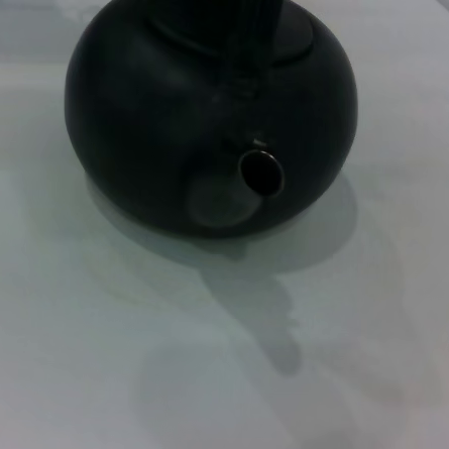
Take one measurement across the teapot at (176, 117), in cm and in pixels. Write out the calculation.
Actual size ≈ 12.7 cm
Edge pixels: (65, 117), (356, 117)
Apparent size = 356 − 65 = 291 px
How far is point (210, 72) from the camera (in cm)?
23.1
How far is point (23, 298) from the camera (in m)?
0.253
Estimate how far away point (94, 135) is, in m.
0.256
